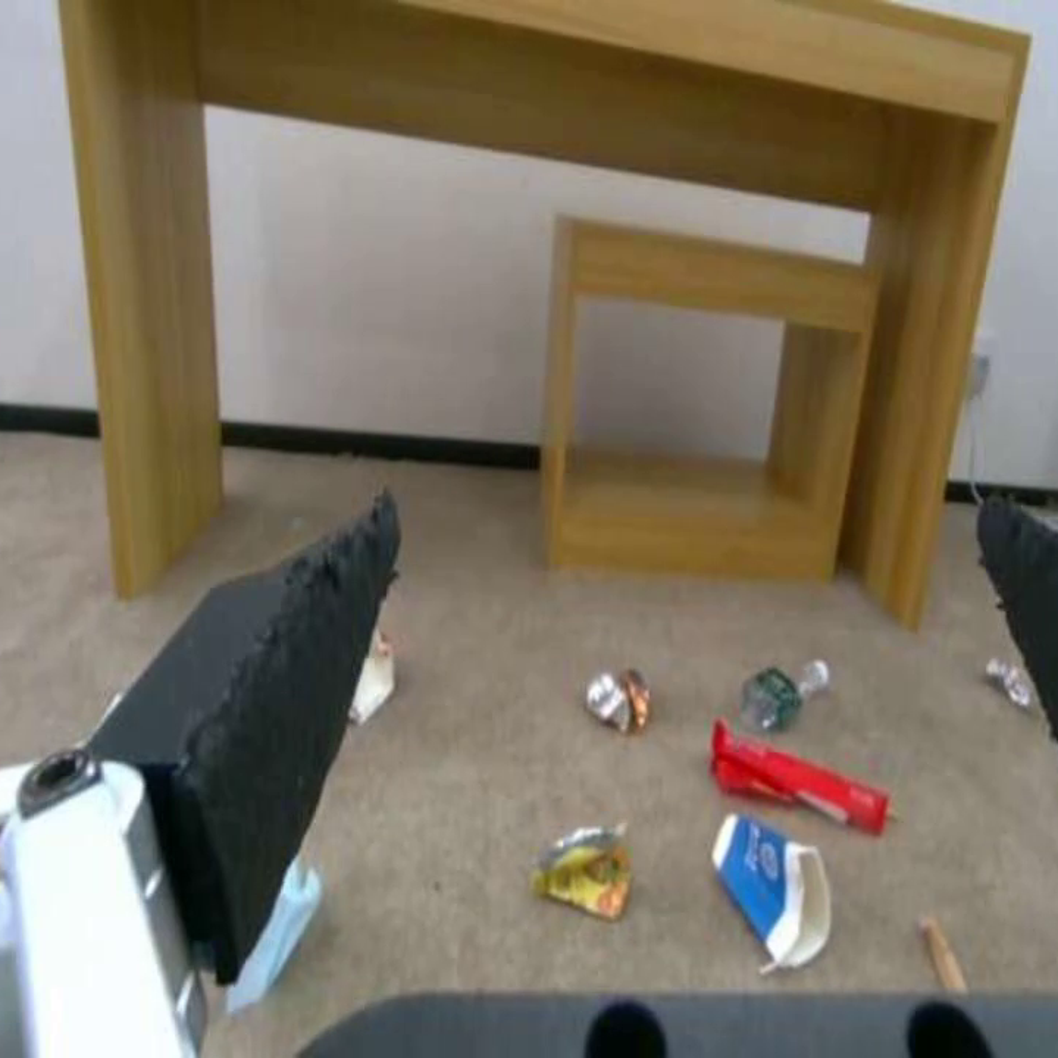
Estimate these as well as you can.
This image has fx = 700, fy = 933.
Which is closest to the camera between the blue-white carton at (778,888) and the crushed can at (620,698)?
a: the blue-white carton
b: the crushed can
a
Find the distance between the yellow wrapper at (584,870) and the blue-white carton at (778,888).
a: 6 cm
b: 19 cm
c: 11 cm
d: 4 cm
b
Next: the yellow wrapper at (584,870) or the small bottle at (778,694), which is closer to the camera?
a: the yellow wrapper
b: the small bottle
a
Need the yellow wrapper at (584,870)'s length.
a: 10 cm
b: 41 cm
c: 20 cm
a
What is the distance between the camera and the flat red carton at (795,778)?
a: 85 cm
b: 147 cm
a
